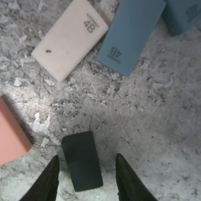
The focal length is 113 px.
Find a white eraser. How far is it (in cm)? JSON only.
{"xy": [70, 38], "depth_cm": 6.9}
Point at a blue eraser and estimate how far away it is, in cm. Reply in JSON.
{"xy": [128, 38], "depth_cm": 7.1}
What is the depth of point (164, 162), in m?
0.101
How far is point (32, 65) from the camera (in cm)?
8.1
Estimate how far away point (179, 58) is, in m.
0.082
